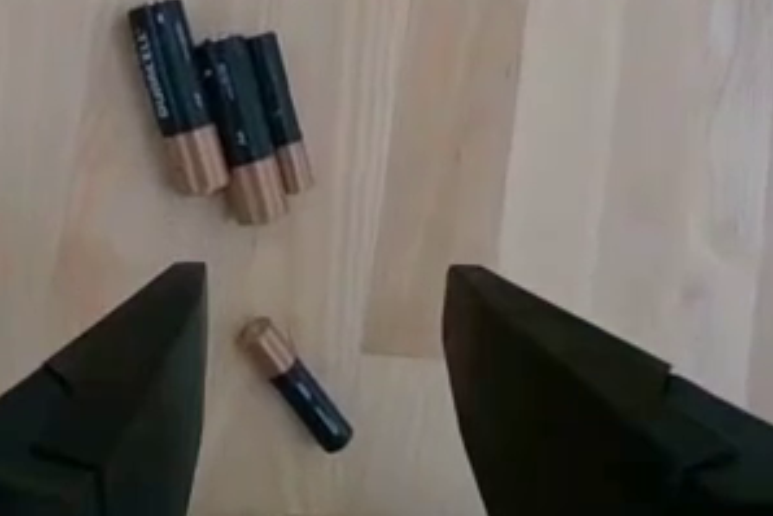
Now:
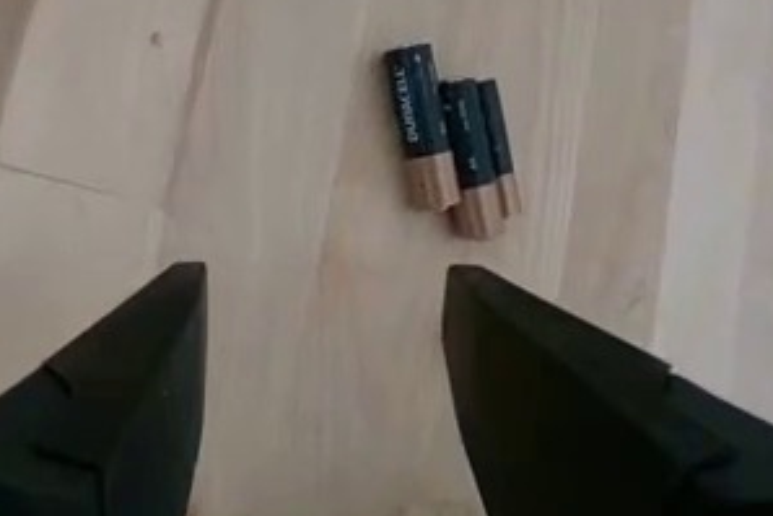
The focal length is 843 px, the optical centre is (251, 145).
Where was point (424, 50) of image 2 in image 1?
[172, 8]
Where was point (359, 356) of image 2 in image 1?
hidden
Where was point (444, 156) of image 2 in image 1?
[205, 132]
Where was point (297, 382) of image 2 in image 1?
hidden
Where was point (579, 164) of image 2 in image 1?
[396, 119]
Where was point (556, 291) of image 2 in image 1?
[369, 266]
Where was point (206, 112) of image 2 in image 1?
out of view
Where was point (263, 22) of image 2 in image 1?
out of view
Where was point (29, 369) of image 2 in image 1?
out of view
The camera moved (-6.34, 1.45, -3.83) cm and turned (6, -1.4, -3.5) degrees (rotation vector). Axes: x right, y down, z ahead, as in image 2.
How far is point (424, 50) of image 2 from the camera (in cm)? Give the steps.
Match in image 1: (172, 8)
Lens distortion: small
With the camera's turn undone = (172, 8) rotated by (-6, 1.4, 3.5) degrees = (199, 94)
Disparity in x = 199 - 424 = -225 px
Pixels from centre = 199 - 251 = -52 px
Depth = (focal length * move right - pixels from centre * move ahead) / disparity = (843 * (-6.34) - (-52) * (-3.83)) / (-225) = (-5344.62 - 199.16) / (-225) = -5543.78 / (-225) = 24.6 cm
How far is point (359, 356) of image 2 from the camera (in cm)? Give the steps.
Match in image 1: hidden, so can't triangulate
Depth by eye ≈ 24.1 cm
